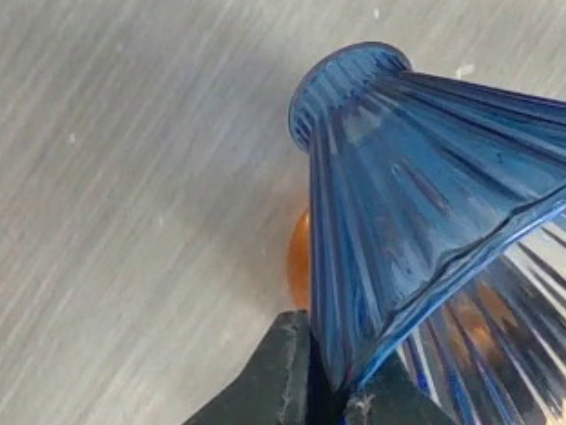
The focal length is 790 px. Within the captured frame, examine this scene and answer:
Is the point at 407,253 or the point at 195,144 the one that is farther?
the point at 195,144

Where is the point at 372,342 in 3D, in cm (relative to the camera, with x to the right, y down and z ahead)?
(1.2, 1.7, 10.3)

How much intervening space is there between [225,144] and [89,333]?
0.351 feet

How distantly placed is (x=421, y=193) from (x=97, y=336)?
278mm

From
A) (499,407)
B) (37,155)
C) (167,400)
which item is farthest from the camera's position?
(167,400)

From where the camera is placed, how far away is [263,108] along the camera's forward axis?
0.36 meters

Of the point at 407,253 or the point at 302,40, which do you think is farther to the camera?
the point at 302,40

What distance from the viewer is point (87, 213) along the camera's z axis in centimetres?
35.9

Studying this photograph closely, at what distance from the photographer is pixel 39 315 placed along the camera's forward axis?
14.25 inches

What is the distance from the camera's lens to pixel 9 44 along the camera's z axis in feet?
1.13

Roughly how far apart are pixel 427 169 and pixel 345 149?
0.02 m

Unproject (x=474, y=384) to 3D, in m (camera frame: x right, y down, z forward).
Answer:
(0.040, 0.036, 0.160)

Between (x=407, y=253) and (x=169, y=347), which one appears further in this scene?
(x=169, y=347)

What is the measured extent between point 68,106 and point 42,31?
0.03 meters

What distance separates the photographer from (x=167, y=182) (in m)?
0.36

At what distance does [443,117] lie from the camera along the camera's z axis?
0.14 m

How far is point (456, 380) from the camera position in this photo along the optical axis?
15.9 centimetres

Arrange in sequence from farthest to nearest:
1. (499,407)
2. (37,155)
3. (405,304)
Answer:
(37,155)
(499,407)
(405,304)

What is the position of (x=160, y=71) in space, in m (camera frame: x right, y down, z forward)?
(-0.054, -0.062, 0.354)

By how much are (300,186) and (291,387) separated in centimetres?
27.0

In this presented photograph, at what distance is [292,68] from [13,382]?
0.631 ft

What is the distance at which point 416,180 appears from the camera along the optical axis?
0.12m

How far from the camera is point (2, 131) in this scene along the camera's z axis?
0.35m
